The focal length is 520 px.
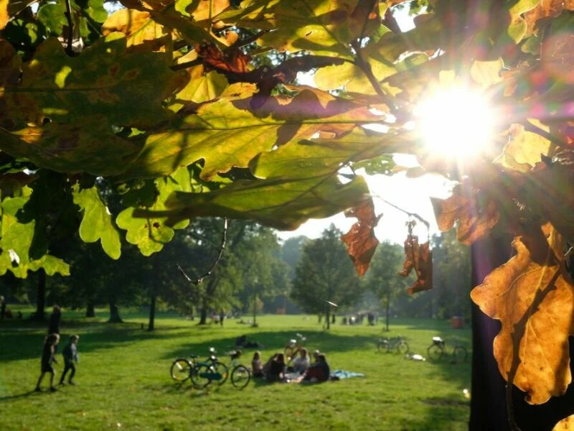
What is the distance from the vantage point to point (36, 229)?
2320 mm

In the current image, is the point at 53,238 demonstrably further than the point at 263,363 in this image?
No

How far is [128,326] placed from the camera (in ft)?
135

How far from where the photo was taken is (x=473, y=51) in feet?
2.56

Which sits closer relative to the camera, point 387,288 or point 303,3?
point 303,3

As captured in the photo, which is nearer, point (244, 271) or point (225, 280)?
point (225, 280)

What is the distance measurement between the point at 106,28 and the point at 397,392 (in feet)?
52.7

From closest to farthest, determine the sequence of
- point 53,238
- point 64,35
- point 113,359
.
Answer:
point 64,35 → point 53,238 → point 113,359

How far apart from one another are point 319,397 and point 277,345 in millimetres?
15306

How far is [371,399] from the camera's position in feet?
47.7

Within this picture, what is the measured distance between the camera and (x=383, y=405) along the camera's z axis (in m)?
13.7

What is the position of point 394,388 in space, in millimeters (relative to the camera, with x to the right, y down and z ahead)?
(3364, 5435, 16266)

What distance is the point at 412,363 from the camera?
23.1m

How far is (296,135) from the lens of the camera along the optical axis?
84cm

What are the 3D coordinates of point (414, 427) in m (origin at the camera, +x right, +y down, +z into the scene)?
(2.82, 4.70, 11.50)

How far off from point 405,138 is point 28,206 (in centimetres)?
158

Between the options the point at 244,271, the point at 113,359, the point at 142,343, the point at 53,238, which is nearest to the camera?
the point at 53,238

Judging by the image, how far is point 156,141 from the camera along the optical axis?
2.73ft

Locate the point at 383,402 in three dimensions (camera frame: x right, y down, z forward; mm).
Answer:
(2627, 5088, 14117)

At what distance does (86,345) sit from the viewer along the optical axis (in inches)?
1030

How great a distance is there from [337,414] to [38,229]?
1172 cm

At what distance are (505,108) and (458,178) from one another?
124mm

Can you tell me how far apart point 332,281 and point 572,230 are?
47963 mm
